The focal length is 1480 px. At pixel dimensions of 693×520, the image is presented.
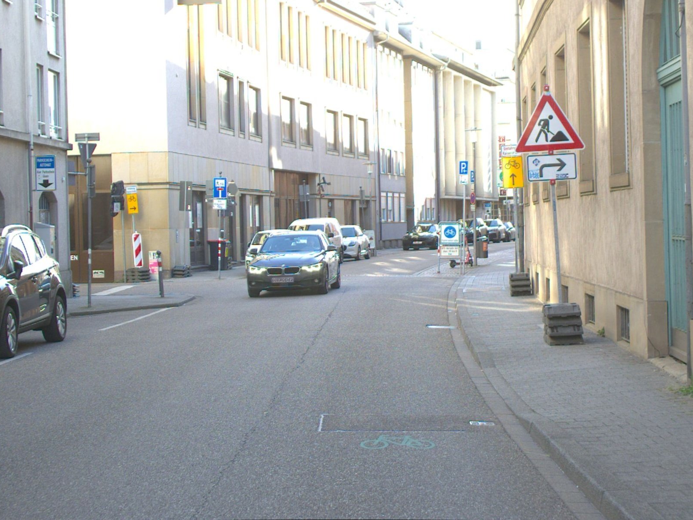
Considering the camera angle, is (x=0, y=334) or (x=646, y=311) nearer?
(x=646, y=311)

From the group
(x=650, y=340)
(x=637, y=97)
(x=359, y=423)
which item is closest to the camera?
(x=359, y=423)

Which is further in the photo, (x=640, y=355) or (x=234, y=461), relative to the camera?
(x=640, y=355)

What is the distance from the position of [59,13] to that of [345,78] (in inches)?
1566

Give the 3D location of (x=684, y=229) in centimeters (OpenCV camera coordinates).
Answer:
(338, -30, 1485)

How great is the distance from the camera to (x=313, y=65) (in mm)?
66588

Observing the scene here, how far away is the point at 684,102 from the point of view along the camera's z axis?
14780 mm

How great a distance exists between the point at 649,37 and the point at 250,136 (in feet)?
136

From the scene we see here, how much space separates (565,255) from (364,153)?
2051 inches

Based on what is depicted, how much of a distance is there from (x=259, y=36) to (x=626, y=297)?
138ft

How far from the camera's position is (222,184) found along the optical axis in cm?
4636

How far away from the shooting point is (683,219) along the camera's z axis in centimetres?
1489

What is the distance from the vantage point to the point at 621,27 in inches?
681

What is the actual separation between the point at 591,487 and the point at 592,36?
12.4 metres

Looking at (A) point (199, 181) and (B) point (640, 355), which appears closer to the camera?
(B) point (640, 355)

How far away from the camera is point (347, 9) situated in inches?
2869

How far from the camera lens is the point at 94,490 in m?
8.68

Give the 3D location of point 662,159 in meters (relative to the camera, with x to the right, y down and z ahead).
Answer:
(3.18, -1.01, 14.95)

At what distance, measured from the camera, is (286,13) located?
6236 centimetres

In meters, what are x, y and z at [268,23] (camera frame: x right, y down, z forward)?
(-3.12, -9.46, 59.66)

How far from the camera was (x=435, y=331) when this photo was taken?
21.9 meters

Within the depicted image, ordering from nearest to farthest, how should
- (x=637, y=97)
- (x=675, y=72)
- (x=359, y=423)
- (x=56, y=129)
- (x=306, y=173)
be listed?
(x=359, y=423) → (x=675, y=72) → (x=637, y=97) → (x=56, y=129) → (x=306, y=173)

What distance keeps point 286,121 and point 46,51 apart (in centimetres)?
3030
